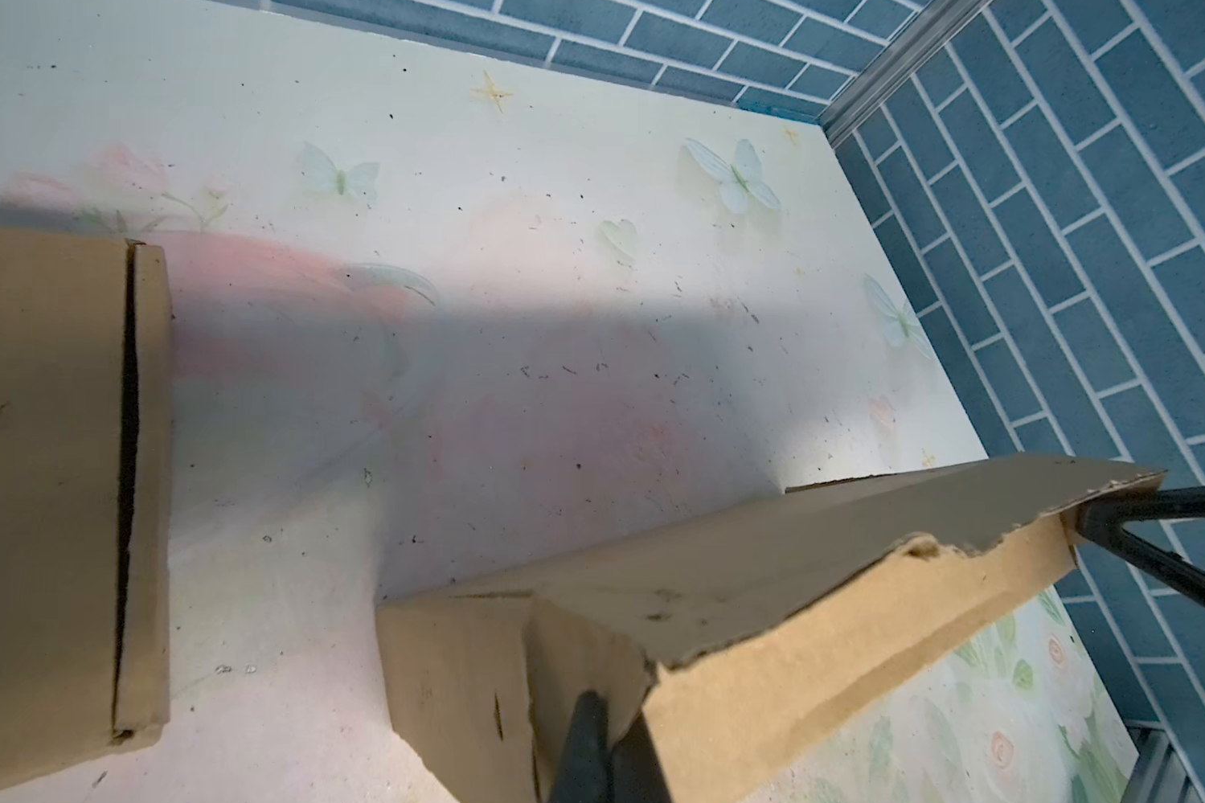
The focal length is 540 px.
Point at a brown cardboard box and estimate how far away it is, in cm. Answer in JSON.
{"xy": [10, 328], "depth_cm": 17.7}
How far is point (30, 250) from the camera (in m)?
0.187
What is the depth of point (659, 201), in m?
0.459
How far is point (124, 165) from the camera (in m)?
0.263
